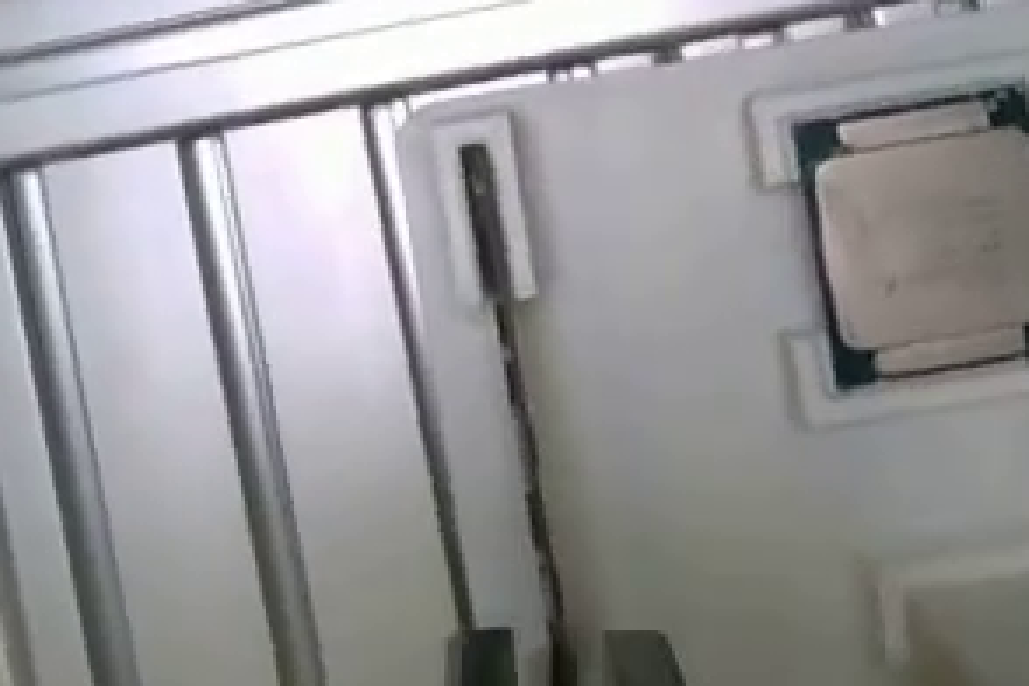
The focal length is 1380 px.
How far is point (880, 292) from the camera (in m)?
0.26
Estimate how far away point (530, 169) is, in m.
0.28
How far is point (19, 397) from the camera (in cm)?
29.1
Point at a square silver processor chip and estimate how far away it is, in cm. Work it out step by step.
Pixel: (932, 201)
Endpoints: (914, 113), (956, 365)
Span in pixels = √((956 - 914)² + (365 - 113)²) = 255 px
Real span ≈ 4.8 cm
Distance from the camera = focal length · real span / span in pixels = 1380 · 4.8 / 255 = 26.0 cm
